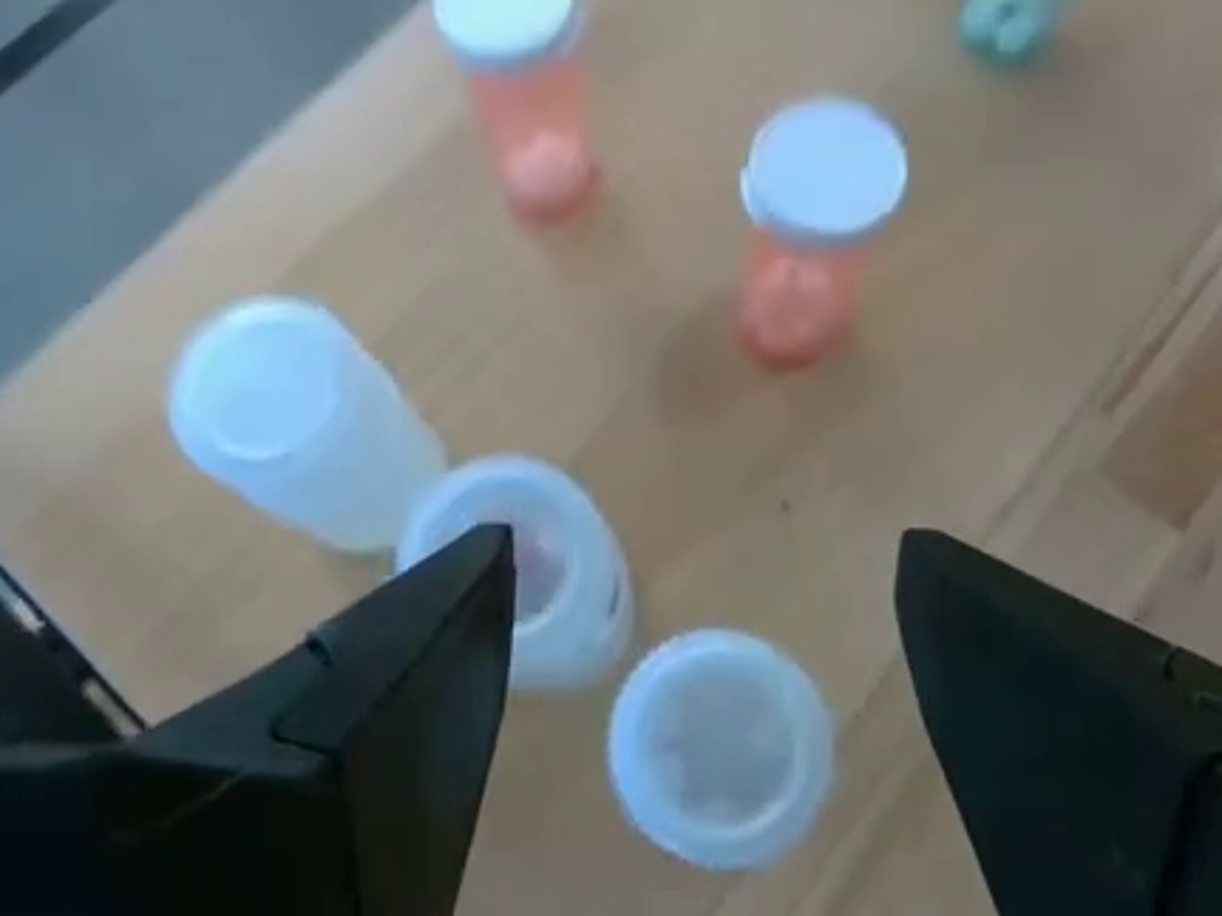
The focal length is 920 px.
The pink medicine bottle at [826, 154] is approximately 2 centimetres in width.
